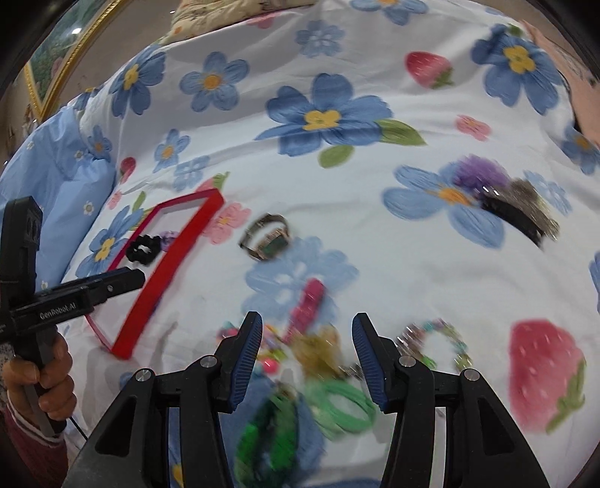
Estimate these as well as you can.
Is the claim 'the black scrunchie is not on the left side of the photo' correct?
No.

Which way, right or left in the camera's view, would the black scrunchie move if kicked on the side turned toward the watch?
Left.

